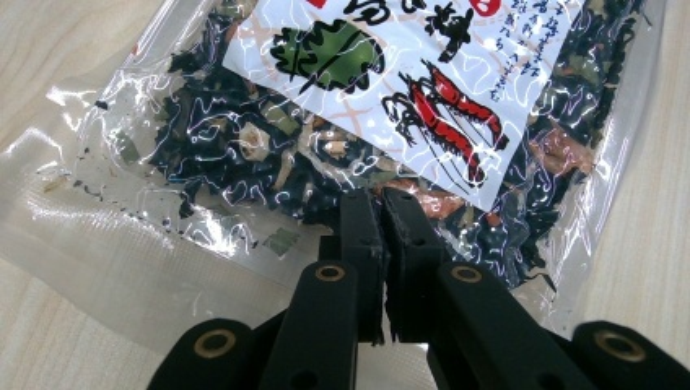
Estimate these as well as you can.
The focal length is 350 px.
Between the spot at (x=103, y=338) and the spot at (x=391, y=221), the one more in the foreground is the spot at (x=391, y=221).
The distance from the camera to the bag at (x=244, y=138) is 111 mm.
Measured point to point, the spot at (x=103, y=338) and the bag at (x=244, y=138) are 75 mm apart.
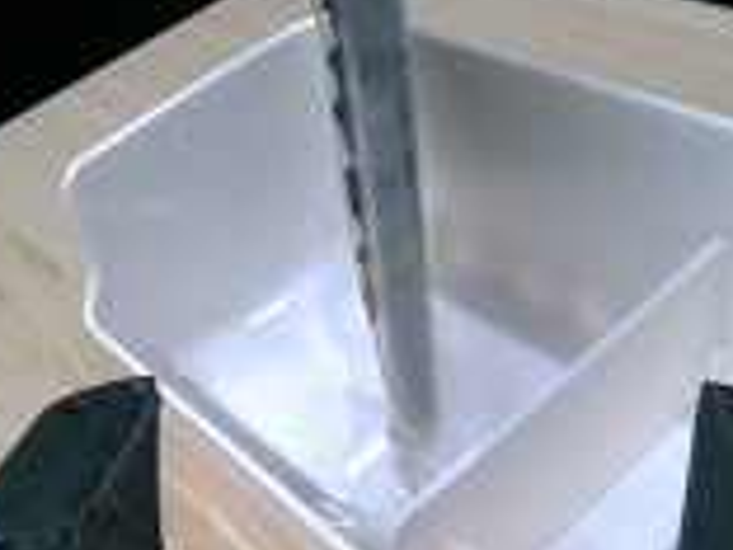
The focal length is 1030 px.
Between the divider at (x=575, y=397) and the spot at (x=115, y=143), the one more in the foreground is the divider at (x=575, y=397).
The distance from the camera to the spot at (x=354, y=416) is 345 mm.
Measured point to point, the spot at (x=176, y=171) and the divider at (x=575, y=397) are 167 mm apart.
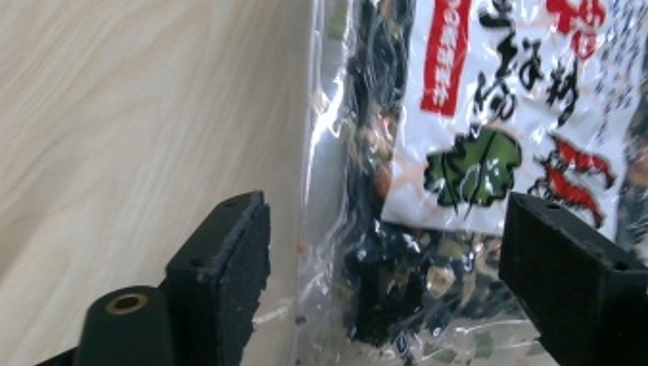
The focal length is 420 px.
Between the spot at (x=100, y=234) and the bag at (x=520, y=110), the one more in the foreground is the bag at (x=520, y=110).
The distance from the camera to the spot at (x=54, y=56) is 179 mm.
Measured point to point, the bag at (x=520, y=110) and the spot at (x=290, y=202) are 91 mm apart.
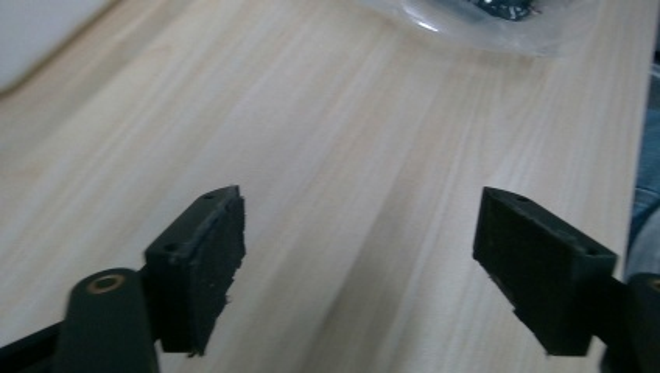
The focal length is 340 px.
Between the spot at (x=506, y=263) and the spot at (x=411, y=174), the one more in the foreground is the spot at (x=506, y=263).
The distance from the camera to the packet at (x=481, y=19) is 202 mm.
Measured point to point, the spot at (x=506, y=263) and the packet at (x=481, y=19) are 174 mm apart.
